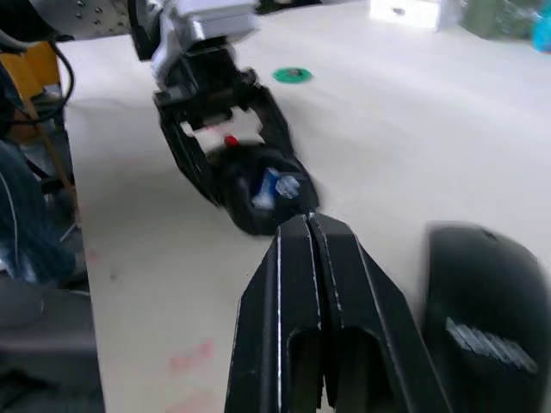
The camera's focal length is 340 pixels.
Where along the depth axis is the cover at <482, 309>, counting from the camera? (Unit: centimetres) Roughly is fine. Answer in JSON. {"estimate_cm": 14}
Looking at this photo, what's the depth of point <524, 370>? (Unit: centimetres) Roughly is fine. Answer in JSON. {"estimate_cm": 12}
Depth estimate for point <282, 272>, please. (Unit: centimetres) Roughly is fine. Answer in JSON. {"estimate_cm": 7}
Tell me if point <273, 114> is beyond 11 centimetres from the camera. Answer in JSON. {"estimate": true}
